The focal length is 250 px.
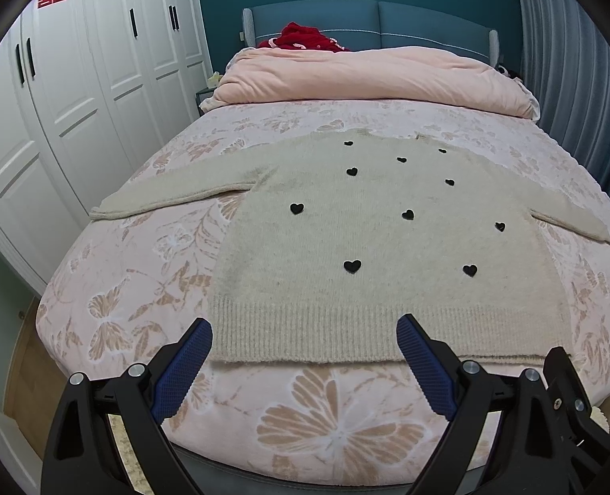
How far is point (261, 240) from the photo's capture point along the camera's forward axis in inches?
12.38

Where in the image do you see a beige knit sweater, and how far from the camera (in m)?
[375,244], 0.297 m

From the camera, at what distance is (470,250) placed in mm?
274

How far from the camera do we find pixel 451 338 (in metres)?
0.20

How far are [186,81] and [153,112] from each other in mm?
464

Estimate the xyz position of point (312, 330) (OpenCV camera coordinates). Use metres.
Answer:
(0.007, 0.080, 0.228)

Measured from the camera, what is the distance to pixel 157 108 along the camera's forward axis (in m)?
1.17

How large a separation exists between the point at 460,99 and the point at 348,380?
121.5 centimetres

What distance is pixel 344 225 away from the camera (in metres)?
0.32

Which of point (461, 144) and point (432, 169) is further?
point (461, 144)

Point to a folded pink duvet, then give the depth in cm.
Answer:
[368, 77], 76.6 cm

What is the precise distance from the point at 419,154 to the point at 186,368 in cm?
54.5

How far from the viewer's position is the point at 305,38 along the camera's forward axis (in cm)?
95.6

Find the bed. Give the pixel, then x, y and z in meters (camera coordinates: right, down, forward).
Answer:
[336,419], at (0.028, 0.150, 0.175)

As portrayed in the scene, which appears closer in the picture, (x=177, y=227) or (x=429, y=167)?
(x=177, y=227)

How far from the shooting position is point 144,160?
117.0cm

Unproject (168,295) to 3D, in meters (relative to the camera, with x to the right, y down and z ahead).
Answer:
(-0.171, 0.061, 0.270)

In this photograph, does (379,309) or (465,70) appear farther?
(465,70)

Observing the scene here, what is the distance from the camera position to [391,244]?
29.4 cm

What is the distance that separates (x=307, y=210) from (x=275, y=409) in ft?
0.85
